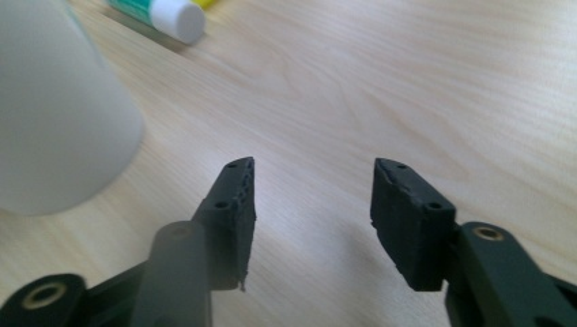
In this photo, of pixel <432, 180> and pixel <502, 27>, the more distant one is pixel <502, 27>.
In this photo, of pixel <354, 294> and pixel <150, 135>, the more distant one is pixel <150, 135>.
Looking through the camera, pixel <42, 162> is about one hundred eighteen millimetres away.
